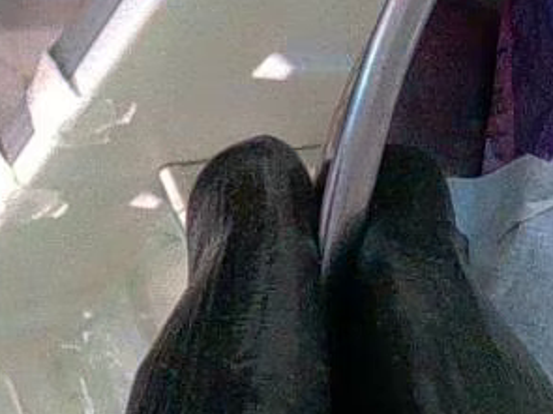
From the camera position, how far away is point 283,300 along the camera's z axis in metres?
0.065

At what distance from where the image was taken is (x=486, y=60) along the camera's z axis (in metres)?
0.116

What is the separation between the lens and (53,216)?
0.402m

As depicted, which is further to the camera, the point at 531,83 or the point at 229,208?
the point at 531,83

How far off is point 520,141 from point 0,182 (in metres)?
0.300

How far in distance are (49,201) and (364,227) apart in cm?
33.0

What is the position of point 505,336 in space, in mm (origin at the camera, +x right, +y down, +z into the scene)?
(20, 11, 67)

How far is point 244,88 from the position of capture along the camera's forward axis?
350 millimetres

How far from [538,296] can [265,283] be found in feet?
0.179

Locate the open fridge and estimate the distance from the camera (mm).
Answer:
(180,83), 324 mm

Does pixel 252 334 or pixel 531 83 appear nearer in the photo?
pixel 252 334

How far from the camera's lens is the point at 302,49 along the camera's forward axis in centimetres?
33.7

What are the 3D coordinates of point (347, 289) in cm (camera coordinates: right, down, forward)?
(0.7, 0.8, 7.6)

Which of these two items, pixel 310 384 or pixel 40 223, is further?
pixel 40 223

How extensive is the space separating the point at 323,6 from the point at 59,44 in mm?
108

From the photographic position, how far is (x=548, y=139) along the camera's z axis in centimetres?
10.8

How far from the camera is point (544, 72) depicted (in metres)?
0.110

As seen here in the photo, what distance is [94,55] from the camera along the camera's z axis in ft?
0.945

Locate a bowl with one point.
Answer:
(447, 44)
